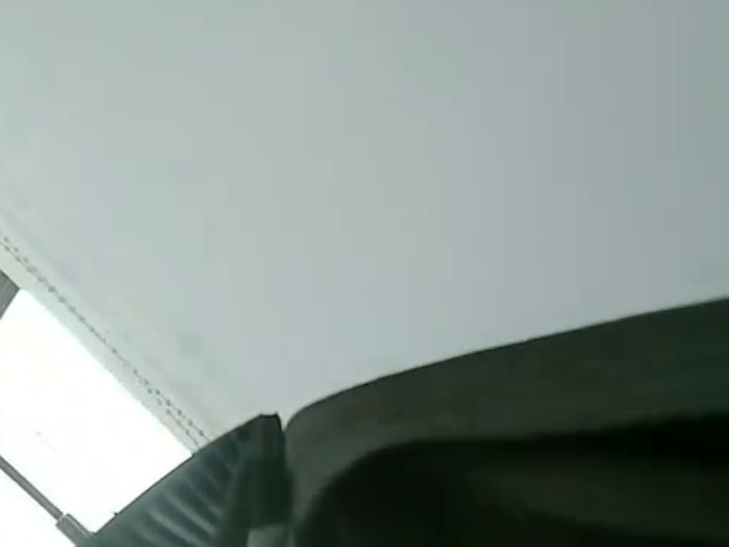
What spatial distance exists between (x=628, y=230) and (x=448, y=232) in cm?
11.9

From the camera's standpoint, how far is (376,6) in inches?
18.35

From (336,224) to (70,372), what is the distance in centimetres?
107.2

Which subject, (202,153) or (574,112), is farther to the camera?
(202,153)

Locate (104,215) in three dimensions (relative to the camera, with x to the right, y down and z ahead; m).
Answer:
(-0.210, -0.047, 0.561)

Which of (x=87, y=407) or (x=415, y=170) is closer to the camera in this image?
(x=415, y=170)

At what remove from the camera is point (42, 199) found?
565 mm

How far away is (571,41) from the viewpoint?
0.448m

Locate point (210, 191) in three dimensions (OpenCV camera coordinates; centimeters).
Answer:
(-11.8, -6.3, 53.6)

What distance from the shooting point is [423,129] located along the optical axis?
48.6 cm

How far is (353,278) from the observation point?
1.774 feet

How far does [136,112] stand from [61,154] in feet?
0.252

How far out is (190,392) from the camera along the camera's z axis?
0.616 meters

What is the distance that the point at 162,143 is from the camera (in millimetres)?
527

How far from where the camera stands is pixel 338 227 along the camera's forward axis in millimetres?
527

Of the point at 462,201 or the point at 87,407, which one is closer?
the point at 462,201

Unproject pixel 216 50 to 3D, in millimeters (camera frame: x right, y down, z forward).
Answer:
(-104, -156, 495)

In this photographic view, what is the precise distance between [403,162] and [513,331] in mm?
151

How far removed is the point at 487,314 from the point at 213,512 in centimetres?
44.2

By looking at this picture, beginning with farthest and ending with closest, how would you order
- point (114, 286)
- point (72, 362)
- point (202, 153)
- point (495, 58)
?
point (72, 362), point (114, 286), point (202, 153), point (495, 58)

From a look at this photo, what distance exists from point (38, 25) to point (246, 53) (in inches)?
6.28

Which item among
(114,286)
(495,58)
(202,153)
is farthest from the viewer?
(114,286)

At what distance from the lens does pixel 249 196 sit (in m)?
0.532
